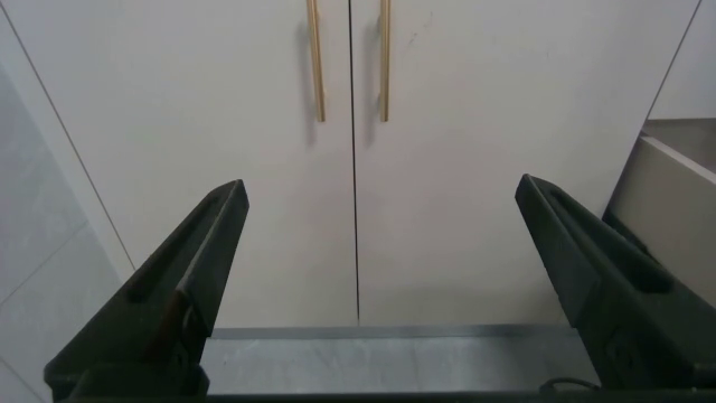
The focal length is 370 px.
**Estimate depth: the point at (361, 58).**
Looks like 43.9 cm.

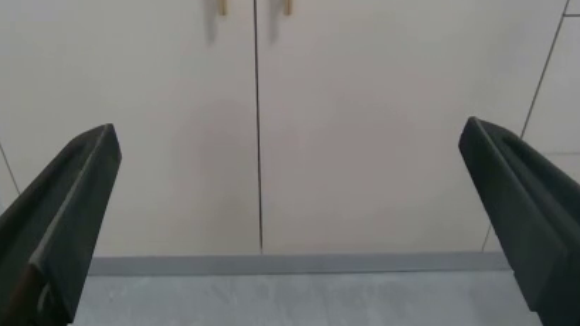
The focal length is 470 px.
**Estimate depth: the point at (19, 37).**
Looks like 58.0 cm.

